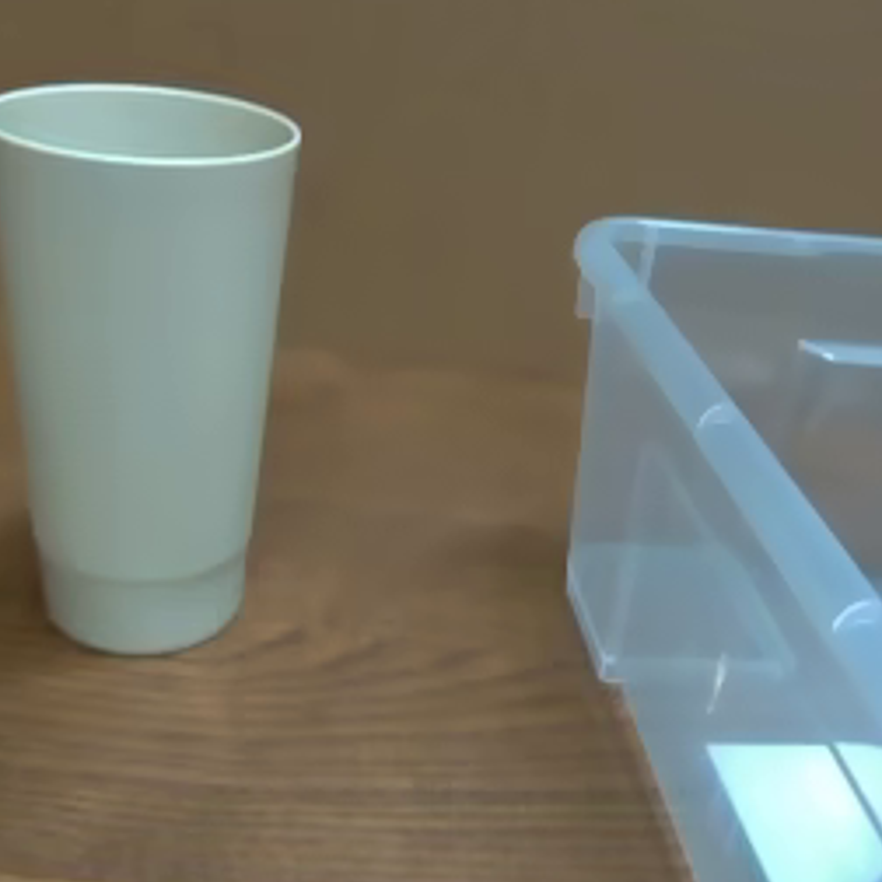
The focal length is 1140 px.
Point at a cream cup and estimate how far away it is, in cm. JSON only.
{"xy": [138, 365], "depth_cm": 31.5}
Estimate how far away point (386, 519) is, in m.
0.473
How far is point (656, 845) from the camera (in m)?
0.331
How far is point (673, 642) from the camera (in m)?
0.313
